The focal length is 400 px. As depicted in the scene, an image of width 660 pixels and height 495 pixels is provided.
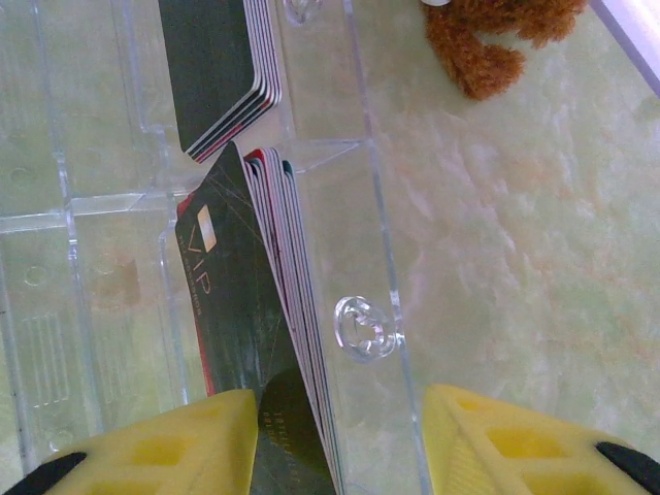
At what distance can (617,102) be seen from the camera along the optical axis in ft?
1.054

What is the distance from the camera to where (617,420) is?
292 mm

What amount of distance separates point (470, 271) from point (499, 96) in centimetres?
11.9

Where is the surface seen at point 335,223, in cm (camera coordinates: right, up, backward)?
(0.1, 1.3, -20.3)

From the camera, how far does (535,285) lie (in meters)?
0.264

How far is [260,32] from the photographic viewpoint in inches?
3.37

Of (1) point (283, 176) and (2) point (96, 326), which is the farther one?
(2) point (96, 326)

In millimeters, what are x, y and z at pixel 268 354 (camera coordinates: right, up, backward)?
(-14, -23, -89)

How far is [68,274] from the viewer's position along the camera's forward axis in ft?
0.498

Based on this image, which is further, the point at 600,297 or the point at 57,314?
the point at 600,297

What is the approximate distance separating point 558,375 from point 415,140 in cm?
18.5

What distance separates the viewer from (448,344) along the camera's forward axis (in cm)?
22.9

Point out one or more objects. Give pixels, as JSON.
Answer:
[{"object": "clear acrylic organiser", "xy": [376, 237]}]

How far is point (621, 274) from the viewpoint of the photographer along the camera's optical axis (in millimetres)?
307

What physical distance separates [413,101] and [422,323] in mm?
126

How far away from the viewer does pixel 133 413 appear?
6.23 inches

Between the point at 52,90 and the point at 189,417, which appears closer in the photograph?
the point at 189,417
